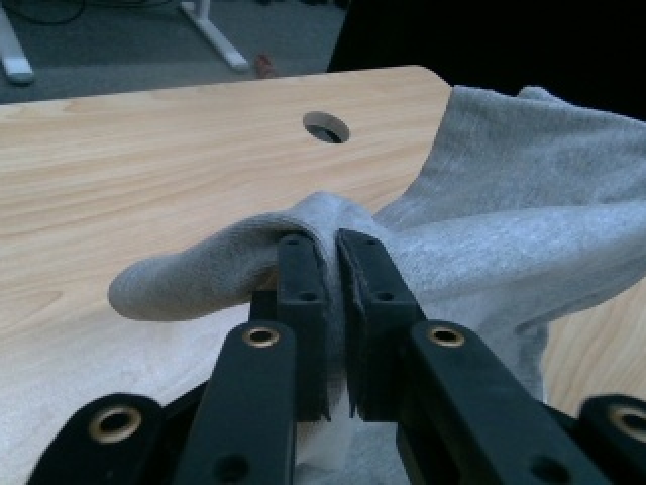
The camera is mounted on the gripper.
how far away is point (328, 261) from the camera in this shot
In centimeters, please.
9.9

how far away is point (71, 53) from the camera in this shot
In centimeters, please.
137.3

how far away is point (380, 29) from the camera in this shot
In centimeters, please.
129.6

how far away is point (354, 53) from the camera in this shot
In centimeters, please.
139.2

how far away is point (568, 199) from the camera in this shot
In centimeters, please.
19.9

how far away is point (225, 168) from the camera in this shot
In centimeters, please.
34.8

